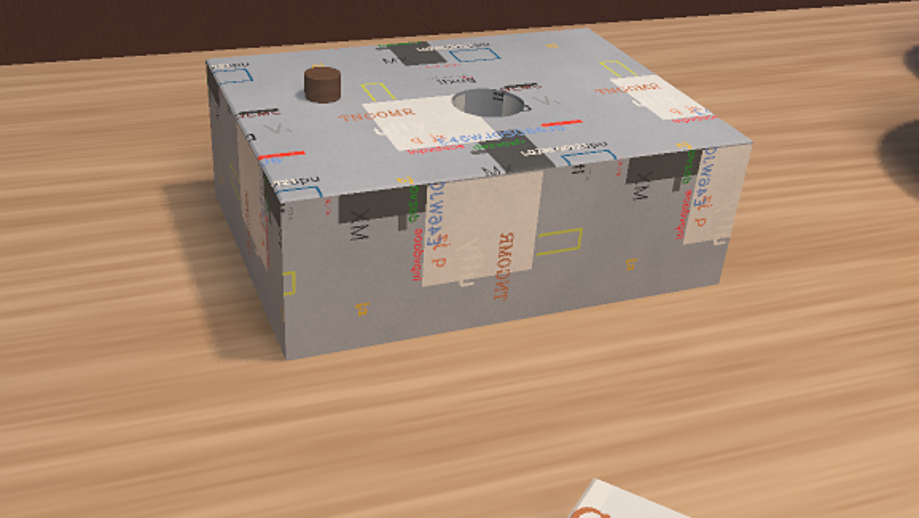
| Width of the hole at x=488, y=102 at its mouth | 1.8 cm |
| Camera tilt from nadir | 59° |
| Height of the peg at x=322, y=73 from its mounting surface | 0.6 cm |
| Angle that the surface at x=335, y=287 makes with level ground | 90° |
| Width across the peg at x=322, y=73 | 0.9 cm |
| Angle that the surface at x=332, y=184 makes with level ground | 1° |
